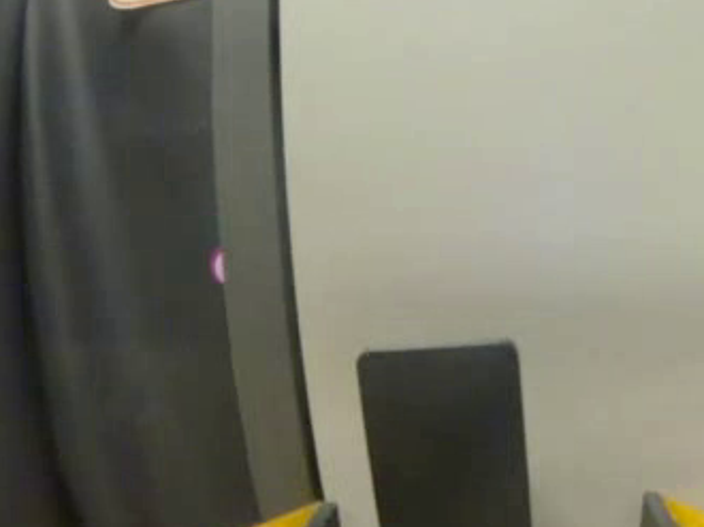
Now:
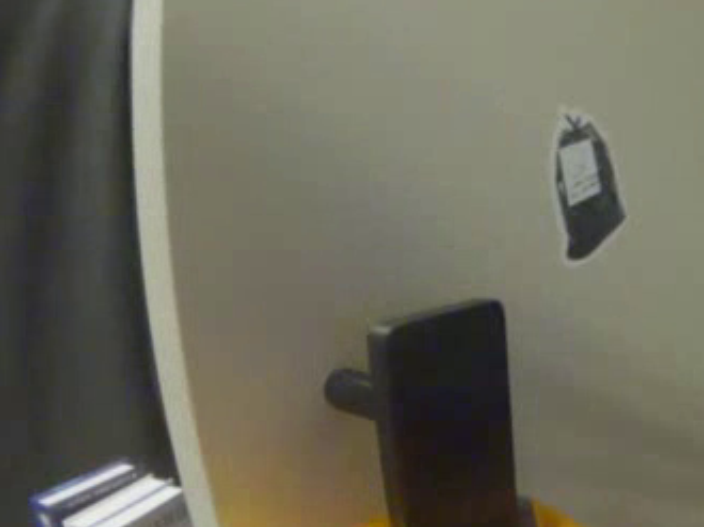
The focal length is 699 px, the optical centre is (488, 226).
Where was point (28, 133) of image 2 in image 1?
out of view
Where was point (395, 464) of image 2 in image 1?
moved
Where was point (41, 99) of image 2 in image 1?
out of view
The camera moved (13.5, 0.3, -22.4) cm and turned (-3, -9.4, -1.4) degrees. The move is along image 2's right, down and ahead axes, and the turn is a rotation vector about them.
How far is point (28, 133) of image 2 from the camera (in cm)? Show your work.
In image 1: out of view, so can't triangulate
Depth ~ 80.8 cm
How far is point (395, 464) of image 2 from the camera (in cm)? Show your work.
In image 1: it moved, so can't triangulate
Depth ~ 11.5 cm
